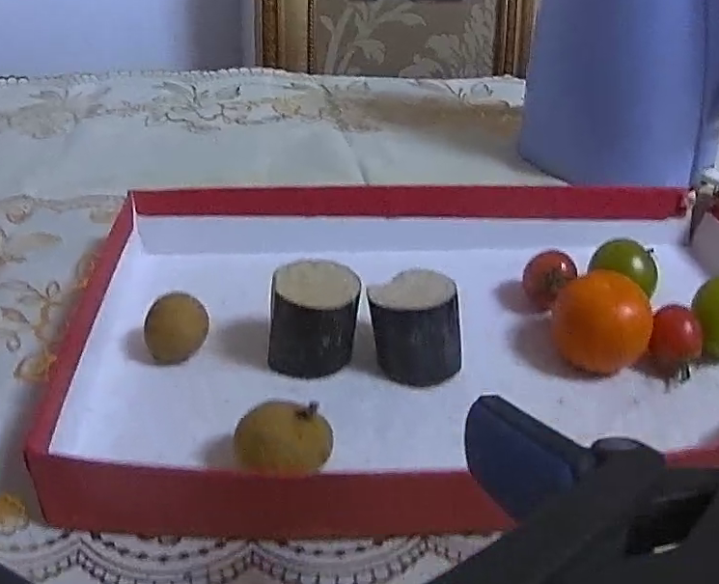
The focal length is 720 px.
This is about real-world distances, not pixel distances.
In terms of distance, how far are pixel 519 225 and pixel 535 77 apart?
0.166m

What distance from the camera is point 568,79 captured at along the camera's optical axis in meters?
0.448

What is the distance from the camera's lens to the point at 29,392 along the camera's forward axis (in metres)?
0.251

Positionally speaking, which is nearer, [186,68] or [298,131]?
[298,131]

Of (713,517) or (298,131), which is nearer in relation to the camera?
(713,517)

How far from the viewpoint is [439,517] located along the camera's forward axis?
203 millimetres

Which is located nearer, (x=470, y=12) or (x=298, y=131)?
(x=298, y=131)

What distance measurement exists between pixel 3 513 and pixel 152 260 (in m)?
0.166

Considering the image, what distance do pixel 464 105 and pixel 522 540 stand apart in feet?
1.876

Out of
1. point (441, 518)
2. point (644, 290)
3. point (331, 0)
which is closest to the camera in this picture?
point (441, 518)

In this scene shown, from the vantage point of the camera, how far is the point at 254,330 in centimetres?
29.7

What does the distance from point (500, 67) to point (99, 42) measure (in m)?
0.572

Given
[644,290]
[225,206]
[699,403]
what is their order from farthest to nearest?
[225,206]
[644,290]
[699,403]

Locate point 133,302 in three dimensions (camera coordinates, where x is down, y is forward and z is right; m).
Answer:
(0.005, 0.306, -0.099)

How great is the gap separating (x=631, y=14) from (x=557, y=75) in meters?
0.070

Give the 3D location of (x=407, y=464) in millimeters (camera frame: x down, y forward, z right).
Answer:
(58, 238, 17)

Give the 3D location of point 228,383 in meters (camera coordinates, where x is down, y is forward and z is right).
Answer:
(0.035, 0.267, -0.049)

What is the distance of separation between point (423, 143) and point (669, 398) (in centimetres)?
29.5

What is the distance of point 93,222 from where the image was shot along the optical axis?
14.85 inches

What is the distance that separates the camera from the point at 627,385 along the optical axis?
0.922 feet

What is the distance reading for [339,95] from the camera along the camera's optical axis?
0.612 metres

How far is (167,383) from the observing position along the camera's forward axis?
0.866ft

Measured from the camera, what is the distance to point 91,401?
0.249 metres
